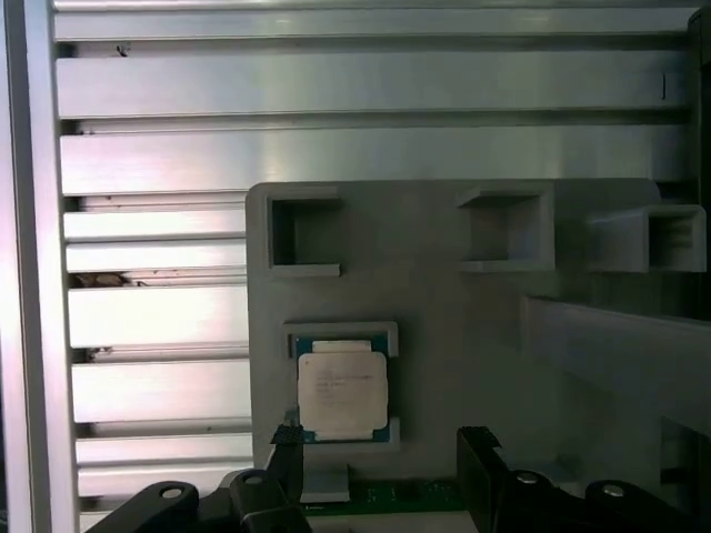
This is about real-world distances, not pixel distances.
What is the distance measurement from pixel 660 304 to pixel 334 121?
0.199m

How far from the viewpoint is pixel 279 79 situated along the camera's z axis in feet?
0.744

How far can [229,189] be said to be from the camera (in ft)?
0.748

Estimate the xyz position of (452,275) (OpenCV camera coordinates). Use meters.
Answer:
(0.050, 0.002, 0.226)

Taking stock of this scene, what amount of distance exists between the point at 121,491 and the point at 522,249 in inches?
9.55

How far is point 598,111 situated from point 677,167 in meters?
0.052

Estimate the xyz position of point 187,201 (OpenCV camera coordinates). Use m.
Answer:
(-0.088, -0.037, 0.230)

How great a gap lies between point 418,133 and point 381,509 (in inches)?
7.36

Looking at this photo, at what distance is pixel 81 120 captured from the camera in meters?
0.226

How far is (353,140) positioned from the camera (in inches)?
8.99

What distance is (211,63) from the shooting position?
0.226 metres

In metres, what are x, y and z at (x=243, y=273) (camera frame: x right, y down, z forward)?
(-0.058, 0.001, 0.230)

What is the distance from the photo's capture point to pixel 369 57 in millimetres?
228

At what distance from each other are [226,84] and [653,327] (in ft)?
0.707

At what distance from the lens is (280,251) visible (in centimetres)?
19.7

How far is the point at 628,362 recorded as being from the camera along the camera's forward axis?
14.2 cm

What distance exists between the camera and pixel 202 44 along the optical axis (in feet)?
0.742

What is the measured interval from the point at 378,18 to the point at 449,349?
0.177 metres
